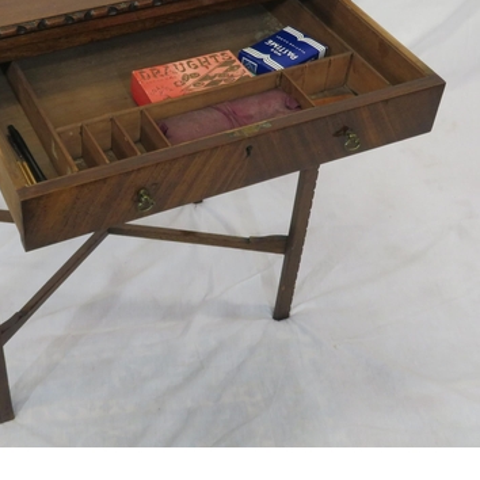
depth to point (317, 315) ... 209 centimeters.
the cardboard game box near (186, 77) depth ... 166 centimeters.
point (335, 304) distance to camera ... 211 centimeters.
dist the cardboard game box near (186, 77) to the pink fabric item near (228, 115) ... 8 centimeters.
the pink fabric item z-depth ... 162 centimeters.
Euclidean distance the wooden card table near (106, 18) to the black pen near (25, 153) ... 18 centimeters.
